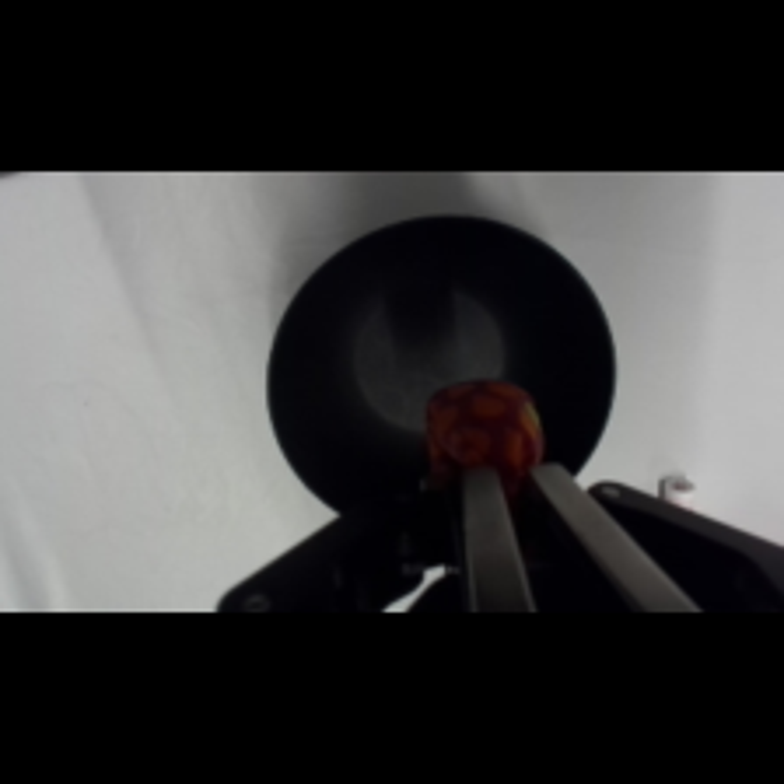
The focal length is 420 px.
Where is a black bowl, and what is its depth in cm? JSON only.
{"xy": [411, 313], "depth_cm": 25.5}
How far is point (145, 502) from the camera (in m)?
0.303
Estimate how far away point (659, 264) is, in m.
0.250
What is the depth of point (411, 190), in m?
0.235
